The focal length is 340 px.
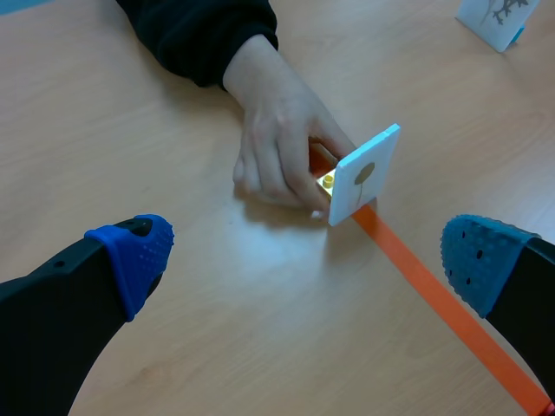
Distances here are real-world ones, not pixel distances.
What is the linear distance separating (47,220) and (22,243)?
2.6cm

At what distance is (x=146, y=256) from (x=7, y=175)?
1.022 ft

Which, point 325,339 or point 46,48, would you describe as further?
point 46,48

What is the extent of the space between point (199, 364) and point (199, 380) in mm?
10

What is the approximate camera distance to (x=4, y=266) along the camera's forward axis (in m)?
0.274

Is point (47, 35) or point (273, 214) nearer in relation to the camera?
point (273, 214)

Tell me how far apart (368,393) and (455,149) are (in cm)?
23.9

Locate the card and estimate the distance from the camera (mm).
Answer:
(364,173), 260 mm

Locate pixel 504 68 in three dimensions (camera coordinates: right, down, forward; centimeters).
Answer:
(25.6, -16.7, 38.6)

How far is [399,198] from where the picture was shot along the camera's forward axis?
12.05 inches

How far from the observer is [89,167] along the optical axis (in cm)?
32.0

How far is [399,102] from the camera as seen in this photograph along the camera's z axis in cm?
35.9

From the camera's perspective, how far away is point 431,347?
247 millimetres

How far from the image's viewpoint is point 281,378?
237 mm

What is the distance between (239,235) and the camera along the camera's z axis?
0.288 m

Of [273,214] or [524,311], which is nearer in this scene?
[524,311]

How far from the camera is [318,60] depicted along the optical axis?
0.388m

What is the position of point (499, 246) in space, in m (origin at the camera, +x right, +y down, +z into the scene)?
(0.055, 0.008, 0.086)
